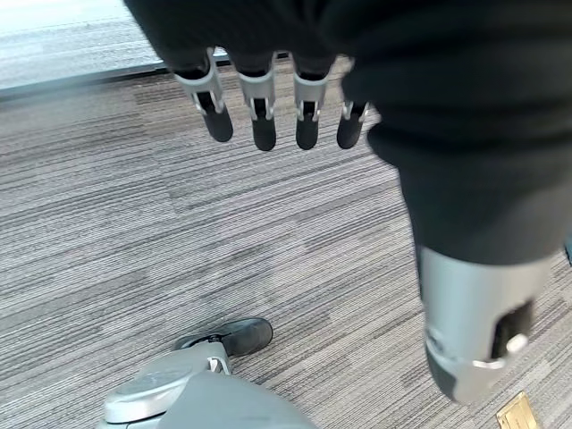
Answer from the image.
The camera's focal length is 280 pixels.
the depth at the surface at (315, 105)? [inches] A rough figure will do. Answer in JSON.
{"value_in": 6}
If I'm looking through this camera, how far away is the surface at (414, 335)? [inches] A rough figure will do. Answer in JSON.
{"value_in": 24}
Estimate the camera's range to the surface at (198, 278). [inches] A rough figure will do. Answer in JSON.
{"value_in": 21}
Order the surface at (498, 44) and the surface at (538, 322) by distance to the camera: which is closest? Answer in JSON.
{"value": "surface at (498, 44)"}
